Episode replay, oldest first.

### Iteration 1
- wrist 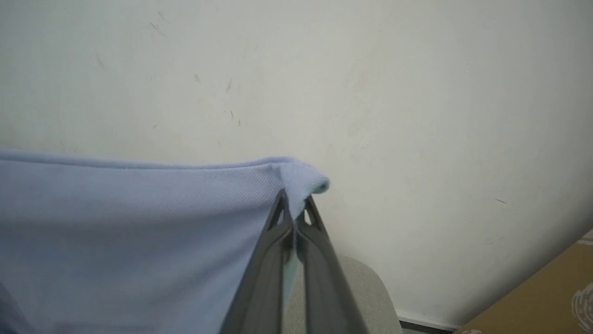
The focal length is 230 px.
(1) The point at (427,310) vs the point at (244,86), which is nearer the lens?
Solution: the point at (244,86)
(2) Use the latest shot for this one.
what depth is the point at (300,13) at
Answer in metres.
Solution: approximately 0.382 m

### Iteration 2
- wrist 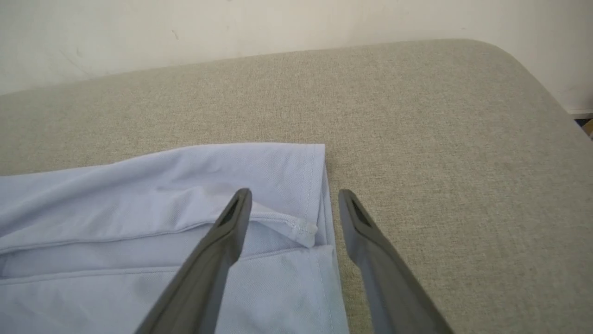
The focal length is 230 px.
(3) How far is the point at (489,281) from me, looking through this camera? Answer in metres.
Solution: approximately 0.153 m
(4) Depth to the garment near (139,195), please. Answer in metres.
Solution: approximately 0.207 m
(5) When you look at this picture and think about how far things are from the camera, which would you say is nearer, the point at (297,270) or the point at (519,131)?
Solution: the point at (297,270)

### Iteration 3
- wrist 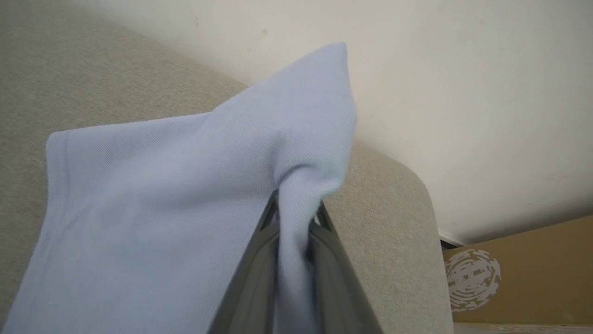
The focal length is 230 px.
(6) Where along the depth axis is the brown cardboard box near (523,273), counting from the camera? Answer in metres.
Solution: approximately 0.606 m
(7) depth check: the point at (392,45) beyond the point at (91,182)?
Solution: yes
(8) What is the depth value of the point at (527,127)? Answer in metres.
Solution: approximately 0.446 m
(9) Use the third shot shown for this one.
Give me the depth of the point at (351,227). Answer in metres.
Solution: approximately 0.307 m

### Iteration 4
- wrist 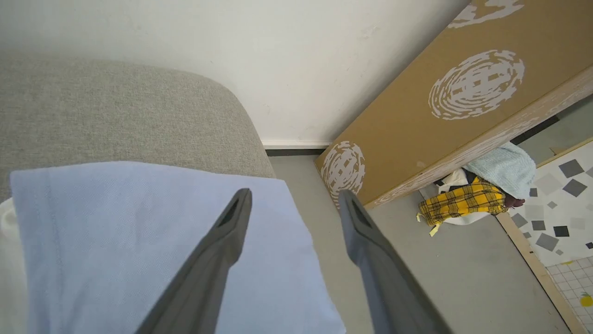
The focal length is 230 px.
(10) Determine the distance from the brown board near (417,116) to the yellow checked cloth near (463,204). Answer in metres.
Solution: approximately 0.530 m
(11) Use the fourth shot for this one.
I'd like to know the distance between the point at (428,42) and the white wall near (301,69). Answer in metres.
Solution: approximately 0.354 m
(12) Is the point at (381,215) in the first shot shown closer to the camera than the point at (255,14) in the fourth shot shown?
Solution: no

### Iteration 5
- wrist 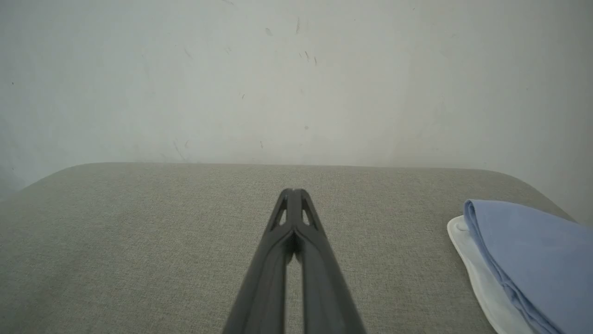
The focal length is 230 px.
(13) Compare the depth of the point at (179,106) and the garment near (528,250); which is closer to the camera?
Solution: the garment near (528,250)
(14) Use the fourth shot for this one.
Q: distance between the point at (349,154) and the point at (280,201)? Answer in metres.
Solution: approximately 0.539 m
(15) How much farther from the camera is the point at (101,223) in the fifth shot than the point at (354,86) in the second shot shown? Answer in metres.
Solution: 0.048 m
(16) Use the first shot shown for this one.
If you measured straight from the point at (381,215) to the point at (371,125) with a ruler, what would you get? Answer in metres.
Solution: approximately 0.237 m
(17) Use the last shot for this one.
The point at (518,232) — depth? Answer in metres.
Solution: approximately 0.233 m
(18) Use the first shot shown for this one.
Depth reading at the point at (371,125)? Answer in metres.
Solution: approximately 0.466 m
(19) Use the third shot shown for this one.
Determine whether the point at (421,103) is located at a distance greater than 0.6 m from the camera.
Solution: no
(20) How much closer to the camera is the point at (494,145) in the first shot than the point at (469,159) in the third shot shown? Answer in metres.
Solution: 0.072 m
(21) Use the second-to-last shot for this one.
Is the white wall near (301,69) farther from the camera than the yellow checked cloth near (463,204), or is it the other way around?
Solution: the yellow checked cloth
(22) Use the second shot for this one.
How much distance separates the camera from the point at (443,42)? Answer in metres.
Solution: approximately 0.337 m
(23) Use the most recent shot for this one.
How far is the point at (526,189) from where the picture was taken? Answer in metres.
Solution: approximately 0.373 m
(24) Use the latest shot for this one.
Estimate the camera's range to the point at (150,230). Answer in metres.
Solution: approximately 0.309 m
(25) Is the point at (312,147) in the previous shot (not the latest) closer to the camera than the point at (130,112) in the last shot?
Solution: no
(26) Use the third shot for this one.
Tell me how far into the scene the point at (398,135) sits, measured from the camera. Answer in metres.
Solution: approximately 0.534 m
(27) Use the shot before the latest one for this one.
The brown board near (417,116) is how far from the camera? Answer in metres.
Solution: approximately 0.574 m
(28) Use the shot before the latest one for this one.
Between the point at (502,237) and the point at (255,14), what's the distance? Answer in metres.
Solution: approximately 1.759 m
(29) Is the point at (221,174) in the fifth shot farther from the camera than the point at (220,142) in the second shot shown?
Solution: yes
